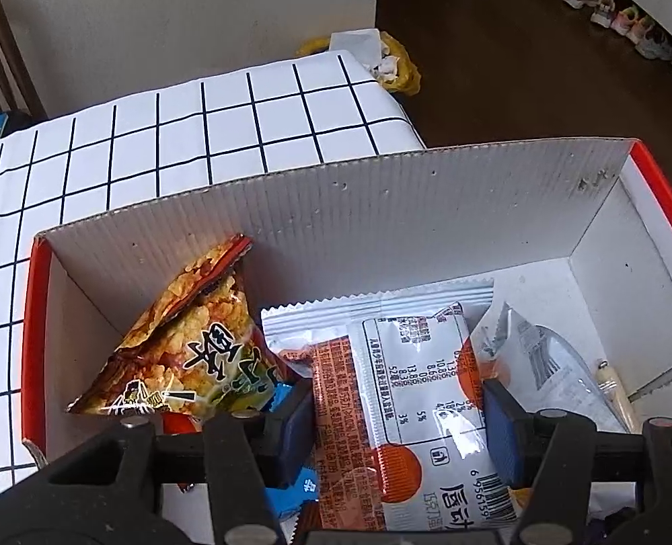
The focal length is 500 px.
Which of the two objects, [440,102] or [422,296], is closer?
[422,296]

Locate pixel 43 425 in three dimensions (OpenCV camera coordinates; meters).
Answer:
(-0.097, 0.049, 0.139)

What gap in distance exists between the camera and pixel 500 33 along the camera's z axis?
1.521m

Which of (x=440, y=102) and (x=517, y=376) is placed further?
(x=440, y=102)

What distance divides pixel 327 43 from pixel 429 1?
2.863 feet

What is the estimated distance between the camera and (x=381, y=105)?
33.1 centimetres

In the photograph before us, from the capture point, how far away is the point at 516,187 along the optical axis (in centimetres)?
20.4

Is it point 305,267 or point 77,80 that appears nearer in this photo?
point 305,267

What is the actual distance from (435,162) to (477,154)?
0.056ft

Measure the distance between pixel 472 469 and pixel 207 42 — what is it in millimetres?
1034

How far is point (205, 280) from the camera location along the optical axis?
18.4 centimetres

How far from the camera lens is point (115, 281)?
199mm

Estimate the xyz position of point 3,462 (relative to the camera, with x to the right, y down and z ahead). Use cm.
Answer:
(-18.5, 10.1, 21.6)

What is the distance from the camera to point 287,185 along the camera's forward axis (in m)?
0.180

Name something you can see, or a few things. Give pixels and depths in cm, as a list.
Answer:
- orange-and-white snack packet (405, 392): 12.8 cm
- brown rice-cracker bag (183, 352): 17.3 cm
- grid-patterned tablecloth (136, 158): 31.4 cm
- red-and-white cardboard box (405, 198): 19.8 cm

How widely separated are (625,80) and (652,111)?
0.521 feet

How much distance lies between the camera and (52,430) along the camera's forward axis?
14.3 cm

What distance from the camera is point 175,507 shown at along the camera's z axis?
0.673 feet
